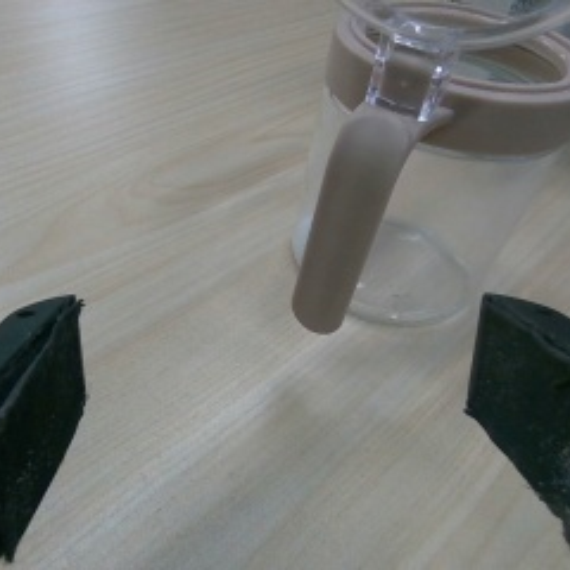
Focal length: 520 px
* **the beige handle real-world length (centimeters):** 6.6
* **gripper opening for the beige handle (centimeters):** 1.8
